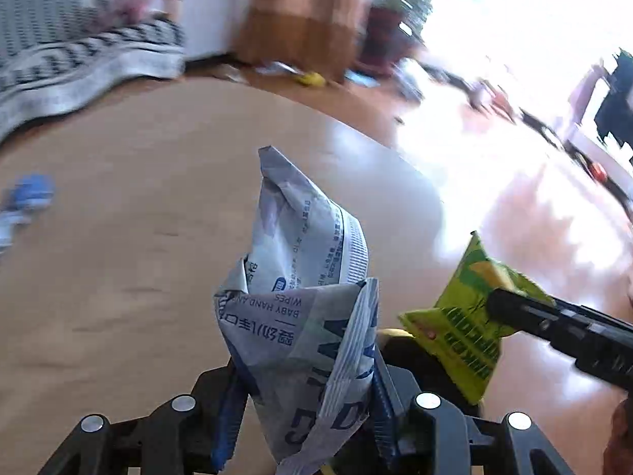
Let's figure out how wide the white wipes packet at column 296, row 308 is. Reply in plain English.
The span of the white wipes packet at column 296, row 308 from edge to edge is 1.8in.

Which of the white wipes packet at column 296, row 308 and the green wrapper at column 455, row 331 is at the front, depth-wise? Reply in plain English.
Between the white wipes packet at column 296, row 308 and the green wrapper at column 455, row 331, the one that comes first in depth is the white wipes packet.

